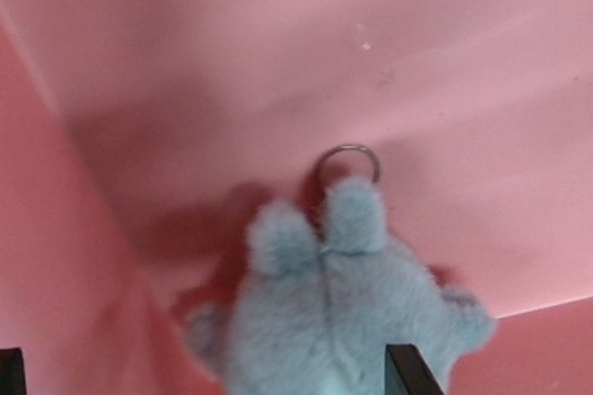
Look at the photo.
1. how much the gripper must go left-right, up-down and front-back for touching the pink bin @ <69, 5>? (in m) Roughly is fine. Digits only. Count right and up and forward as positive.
(-0.05, +0.10, +0.04)
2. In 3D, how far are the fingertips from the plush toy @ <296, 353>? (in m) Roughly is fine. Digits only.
0.04
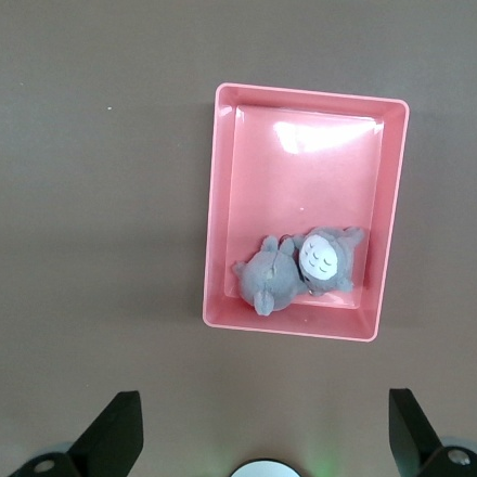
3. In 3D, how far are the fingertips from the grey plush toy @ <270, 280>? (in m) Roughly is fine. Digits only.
0.43
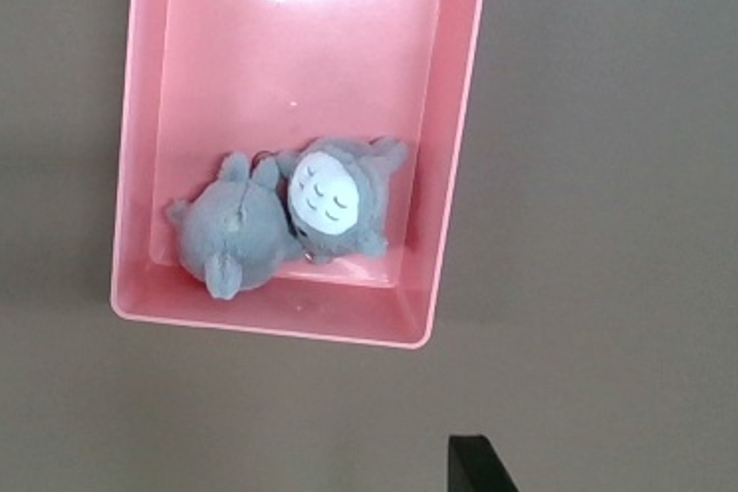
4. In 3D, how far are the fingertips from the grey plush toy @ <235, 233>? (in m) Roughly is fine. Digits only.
0.43
